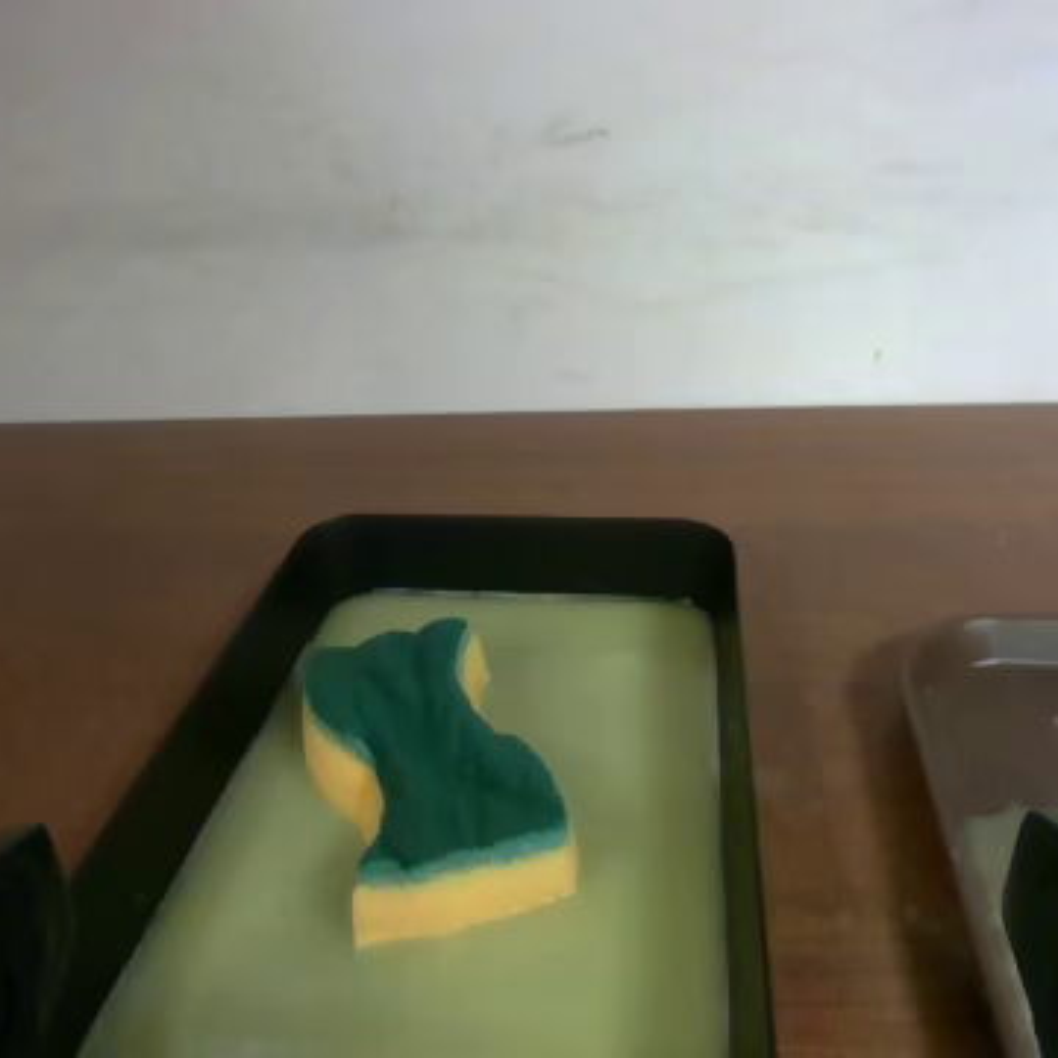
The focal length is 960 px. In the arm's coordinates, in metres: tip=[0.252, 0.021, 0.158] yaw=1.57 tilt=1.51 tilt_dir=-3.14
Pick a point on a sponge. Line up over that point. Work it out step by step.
Sponge: pixel (439, 783)
Where the gripper would land: below the image
Gap right in the image ≈ -0.038 m
Gap up in the image ≈ 0.152 m
Image right, in the arm's axes = (cos(yaw), sin(yaw)) = (cos(1.57), sin(1.57)) = (0.001, 1.000)
Image up, in the arm's axes = (-sin(yaw), cos(yaw)) = (-1.000, 0.001)
Move = gap right × image right + gap up × image up = -0.038 × (0.001, 1.000) + 0.152 × (-1.000, 0.001) = (-0.152, -0.038) m
Target = tip + move = (0.252, 0.021) + (-0.152, -0.038) = (0.100, -0.017) m
Length of the move = √((-0.152)² + (-0.038)²) = 0.157 m
Lined up already (within 0.02 m)? 0.157 ≥ 0.02, so no
